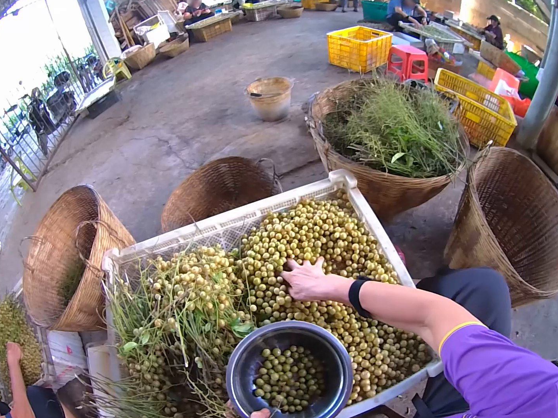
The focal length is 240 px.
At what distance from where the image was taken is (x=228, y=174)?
110.2cm

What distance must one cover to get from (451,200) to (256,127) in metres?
1.152

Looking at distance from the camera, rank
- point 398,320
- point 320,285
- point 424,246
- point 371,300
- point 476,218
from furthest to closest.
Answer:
1. point 424,246
2. point 476,218
3. point 320,285
4. point 371,300
5. point 398,320

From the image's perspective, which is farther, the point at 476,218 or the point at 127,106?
the point at 127,106

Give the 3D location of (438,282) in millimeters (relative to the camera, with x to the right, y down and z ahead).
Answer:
(415, 189, 504)

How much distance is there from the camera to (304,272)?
507 millimetres

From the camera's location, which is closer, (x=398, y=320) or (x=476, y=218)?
(x=398, y=320)

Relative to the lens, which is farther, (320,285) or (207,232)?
(207,232)

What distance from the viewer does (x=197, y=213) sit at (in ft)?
3.463

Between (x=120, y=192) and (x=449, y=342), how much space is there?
172.3 centimetres

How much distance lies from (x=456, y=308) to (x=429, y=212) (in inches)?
32.71

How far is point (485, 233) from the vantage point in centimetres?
46.0

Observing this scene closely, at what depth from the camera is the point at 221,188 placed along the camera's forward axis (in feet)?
3.721

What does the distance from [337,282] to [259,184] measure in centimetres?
68.2

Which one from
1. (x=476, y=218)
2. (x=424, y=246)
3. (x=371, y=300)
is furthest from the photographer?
(x=424, y=246)

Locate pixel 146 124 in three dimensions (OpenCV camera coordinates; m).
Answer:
(-1.154, -0.744, 1.789)

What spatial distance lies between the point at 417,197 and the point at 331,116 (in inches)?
19.41

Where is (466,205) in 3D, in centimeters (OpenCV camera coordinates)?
(56.7, -1.4, 56.4)

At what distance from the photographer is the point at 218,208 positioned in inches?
42.72

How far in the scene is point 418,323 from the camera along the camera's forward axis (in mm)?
285

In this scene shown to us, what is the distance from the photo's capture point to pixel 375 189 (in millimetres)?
679

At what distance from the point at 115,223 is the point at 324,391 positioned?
84.0cm

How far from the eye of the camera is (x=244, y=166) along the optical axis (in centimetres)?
103.3
